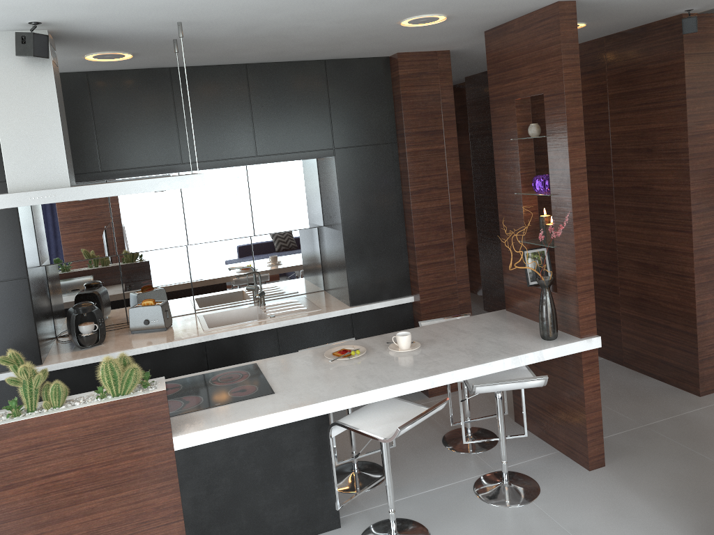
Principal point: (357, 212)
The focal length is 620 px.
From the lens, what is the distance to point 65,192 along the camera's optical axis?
2.66 metres

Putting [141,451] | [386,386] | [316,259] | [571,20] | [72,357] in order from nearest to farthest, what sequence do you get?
[141,451] < [386,386] < [571,20] < [72,357] < [316,259]

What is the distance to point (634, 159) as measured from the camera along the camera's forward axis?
4.46m

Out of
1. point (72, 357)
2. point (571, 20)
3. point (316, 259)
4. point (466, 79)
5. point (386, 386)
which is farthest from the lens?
point (466, 79)

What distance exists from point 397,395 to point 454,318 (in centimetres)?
123

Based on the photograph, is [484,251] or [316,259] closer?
[316,259]

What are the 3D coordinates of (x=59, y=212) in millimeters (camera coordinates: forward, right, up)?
(4267, -2060, 3)

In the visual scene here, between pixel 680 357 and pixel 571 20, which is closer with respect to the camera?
pixel 571 20

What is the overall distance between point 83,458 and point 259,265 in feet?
8.22

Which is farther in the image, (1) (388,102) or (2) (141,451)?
(1) (388,102)

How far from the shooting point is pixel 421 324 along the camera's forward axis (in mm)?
4033

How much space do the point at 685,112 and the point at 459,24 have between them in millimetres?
1670

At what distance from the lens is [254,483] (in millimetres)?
2968

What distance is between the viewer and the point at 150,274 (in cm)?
468

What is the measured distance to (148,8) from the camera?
250cm

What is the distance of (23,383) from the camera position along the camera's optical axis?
8.21ft

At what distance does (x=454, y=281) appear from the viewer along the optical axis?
15.2 ft

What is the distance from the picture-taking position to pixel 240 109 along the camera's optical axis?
4.16 metres

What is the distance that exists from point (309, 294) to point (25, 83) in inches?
114

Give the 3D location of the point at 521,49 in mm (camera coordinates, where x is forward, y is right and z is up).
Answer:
(3506, 939, 927)

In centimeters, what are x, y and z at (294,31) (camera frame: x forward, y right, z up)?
(327, -33, 96)

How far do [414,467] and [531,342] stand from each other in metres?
1.05

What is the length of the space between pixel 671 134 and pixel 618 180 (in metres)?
0.60
